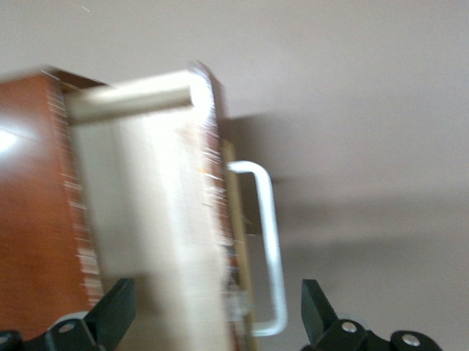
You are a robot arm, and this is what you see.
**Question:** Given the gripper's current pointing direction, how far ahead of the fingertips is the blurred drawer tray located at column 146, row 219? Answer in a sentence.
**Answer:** The along-axis distance from the fingertips to the blurred drawer tray located at column 146, row 219 works out to 5.5 inches.

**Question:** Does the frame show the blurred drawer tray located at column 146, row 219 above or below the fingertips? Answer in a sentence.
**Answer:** The blurred drawer tray located at column 146, row 219 appears above the fingertips in the frame.

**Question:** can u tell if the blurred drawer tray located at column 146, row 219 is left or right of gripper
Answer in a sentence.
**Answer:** Horizontally, the blurred drawer tray located at column 146, row 219 is offset from the gripper to the left.

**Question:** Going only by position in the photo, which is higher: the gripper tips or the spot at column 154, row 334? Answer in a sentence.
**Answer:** The gripper tips are higher in the photo.

